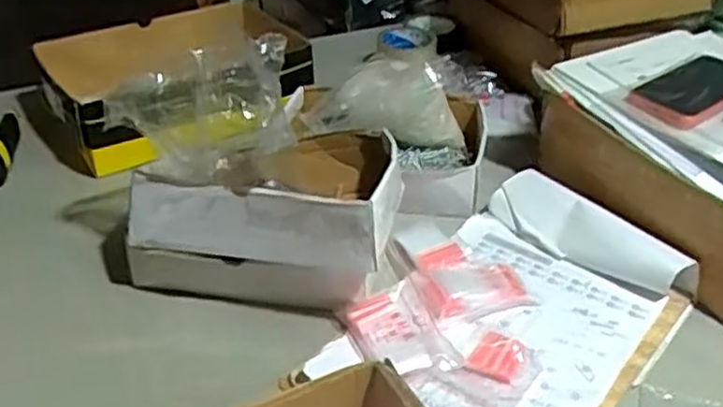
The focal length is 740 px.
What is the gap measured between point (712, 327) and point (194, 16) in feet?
2.44

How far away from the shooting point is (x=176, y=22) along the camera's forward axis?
40.09 inches

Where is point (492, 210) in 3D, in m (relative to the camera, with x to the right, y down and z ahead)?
(0.139, 0.008, 0.775)

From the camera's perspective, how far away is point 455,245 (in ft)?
2.33

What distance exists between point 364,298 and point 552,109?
0.28 m

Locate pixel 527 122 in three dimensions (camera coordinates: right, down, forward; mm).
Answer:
(209, -103, 919)

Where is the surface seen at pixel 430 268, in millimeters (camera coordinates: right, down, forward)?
(65, 60, 690)

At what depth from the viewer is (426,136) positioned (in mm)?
811

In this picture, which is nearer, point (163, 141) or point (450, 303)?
point (450, 303)

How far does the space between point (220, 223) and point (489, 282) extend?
24.5 centimetres

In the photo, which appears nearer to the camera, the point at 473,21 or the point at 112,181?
the point at 112,181

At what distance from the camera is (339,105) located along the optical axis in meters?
0.77

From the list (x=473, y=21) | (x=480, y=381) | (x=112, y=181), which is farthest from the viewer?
(x=473, y=21)

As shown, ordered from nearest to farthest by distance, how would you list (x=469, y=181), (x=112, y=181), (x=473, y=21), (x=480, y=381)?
(x=480, y=381)
(x=469, y=181)
(x=112, y=181)
(x=473, y=21)

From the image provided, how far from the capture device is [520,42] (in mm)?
893

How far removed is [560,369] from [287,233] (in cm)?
25.3

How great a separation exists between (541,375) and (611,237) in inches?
6.46

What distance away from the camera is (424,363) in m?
0.61

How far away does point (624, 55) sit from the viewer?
810 millimetres

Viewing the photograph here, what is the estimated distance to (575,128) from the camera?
74.6cm

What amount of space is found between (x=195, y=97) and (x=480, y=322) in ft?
1.14

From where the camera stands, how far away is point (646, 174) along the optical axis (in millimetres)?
684
